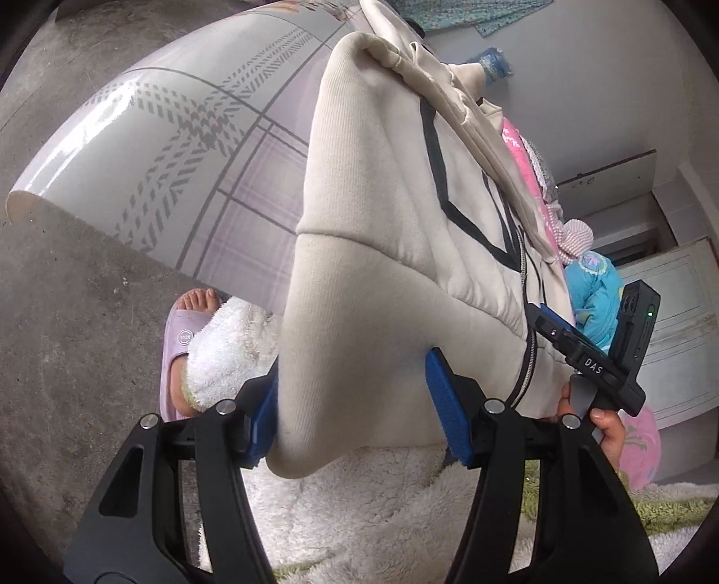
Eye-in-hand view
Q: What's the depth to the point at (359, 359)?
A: ~89 mm.
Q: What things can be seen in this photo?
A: A cream garment, a patterned plastic sheet, a foot in a slipper, fluffy white fabric, black and blue grippers, a hand and a door are in view.
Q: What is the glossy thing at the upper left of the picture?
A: It is a shiny sheet with a plaid pattern, like a plastic table cover.
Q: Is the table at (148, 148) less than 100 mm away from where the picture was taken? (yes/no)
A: Yes.
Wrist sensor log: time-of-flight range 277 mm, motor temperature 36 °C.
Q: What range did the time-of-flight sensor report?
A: 277 mm
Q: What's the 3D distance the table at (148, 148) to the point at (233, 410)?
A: ~79 mm.
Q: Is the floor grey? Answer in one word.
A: Yes
